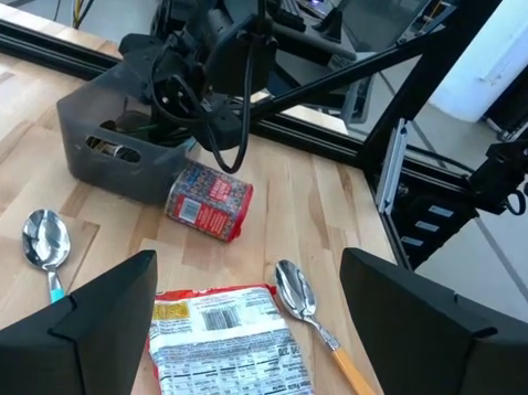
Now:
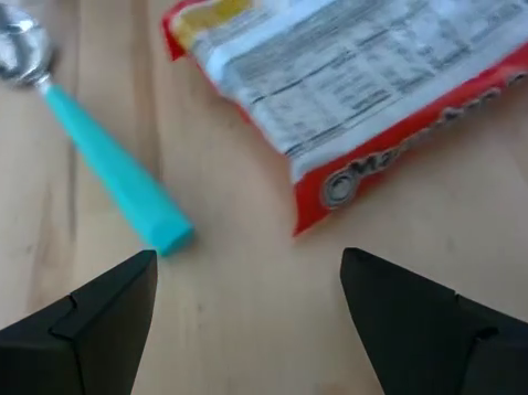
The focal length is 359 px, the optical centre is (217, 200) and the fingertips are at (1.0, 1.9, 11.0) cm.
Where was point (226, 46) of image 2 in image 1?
[165, 337]
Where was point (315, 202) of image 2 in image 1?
out of view
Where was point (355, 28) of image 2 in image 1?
[223, 359]
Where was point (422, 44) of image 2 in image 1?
[246, 384]
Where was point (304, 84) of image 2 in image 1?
[190, 377]
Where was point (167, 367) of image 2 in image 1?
out of view
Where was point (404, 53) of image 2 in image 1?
[237, 384]
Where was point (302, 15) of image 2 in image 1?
[204, 340]
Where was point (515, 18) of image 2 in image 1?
[282, 392]
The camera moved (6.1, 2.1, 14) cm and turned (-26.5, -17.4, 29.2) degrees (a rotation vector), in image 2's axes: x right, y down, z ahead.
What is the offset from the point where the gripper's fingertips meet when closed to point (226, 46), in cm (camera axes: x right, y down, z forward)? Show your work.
In image 1: (165, 337)
Lens distortion: small
Without the rotation = (165, 337) rotated by (26.5, 17.4, -29.2) degrees = (301, 151)
Disparity in y = 151 - 46 = 105 px
Pixels from centre = 151 - 200 = -49 px
Depth = (focal length * move down - pixels from centre * move ahead) / disparity = (359 * 2.1 - (-49) * 14) / 105 = (753.9 - (-686)) / 105 = 1439.9 / 105 = 13.7 cm
Right of the camera = (x - centre x) * depth / focal length = (226 - 217) * 13.7 / 359 = 0.3 cm
Down from the camera = (y - centre y) * depth / focal length = (46 - 200) * 13.7 / 359 = -5.9 cm
From the fingertips = (right, down, depth) - fingertips = (0.3, -5.9, 13.7) - (1.0, 1.9, 11.0) = (-0.7, -7.8, 2.7) cm
Between the fingers? no
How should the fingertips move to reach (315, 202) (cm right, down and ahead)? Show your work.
In image 1: out of view, so can't triangulate
Depth ≈ 11.9 cm
Right of the camera = (x - centre x) * depth / focal length = (315 - 217) * 11.9 / 359 = 3.2 cm
Down from the camera = (y - centre y) * depth / focal length = (202 - 200) * 11.9 / 359 = 0.1 cm
From the fingertips = (right, down, depth) - fingertips = (3.2, 0.1, 11.9) - (1.0, 1.9, 11.0) = (2.2, -1.8, 0.9) cm
Between the fingers? no
